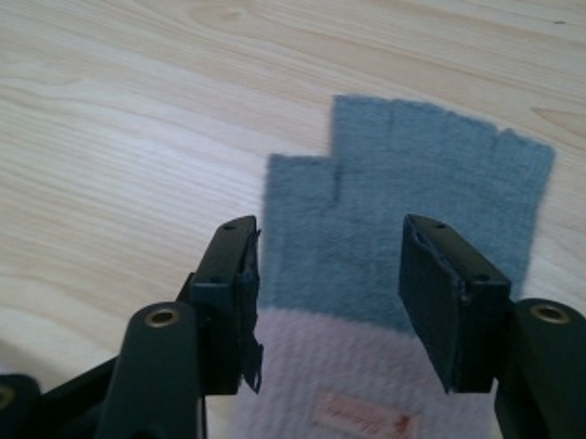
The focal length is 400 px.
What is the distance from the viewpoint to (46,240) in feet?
0.556

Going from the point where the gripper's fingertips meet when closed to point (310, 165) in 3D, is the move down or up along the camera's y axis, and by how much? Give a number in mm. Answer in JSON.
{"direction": "up", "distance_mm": 32}

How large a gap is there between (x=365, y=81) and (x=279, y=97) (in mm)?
43

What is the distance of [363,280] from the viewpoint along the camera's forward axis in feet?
0.508

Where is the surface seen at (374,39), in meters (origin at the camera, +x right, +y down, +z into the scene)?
(0.042, -0.092, 0.202)

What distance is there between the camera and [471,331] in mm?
72

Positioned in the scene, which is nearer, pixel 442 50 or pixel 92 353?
pixel 92 353

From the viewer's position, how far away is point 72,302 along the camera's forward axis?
0.523ft

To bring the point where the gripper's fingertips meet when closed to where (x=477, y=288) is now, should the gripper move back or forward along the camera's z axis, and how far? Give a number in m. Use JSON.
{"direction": "back", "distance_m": 0.043}

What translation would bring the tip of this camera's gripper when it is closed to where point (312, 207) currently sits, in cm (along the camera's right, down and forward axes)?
(-0.1, -1.4, 5.5)

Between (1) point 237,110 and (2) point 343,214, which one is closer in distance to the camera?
(2) point 343,214

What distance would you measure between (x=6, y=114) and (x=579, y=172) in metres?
0.268

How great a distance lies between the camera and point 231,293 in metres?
0.073

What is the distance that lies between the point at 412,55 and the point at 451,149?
0.056m

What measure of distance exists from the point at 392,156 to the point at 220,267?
4.70 inches

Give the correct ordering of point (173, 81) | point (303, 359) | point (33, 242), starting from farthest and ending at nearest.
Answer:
1. point (173, 81)
2. point (33, 242)
3. point (303, 359)

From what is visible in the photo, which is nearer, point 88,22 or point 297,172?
point 297,172

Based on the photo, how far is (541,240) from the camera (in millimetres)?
161

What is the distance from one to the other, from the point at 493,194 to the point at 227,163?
0.381ft

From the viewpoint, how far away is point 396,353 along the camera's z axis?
0.147 meters

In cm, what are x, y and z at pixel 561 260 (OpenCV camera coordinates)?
(10.8, 1.7, 15.8)

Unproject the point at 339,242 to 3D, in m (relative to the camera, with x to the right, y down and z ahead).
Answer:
(0.019, 0.009, 0.161)

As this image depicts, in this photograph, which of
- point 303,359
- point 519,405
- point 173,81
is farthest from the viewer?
point 173,81

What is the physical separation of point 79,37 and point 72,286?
0.135m

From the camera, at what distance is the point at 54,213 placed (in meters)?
0.174

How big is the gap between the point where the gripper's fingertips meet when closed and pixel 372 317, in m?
0.053

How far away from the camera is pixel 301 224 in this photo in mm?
165
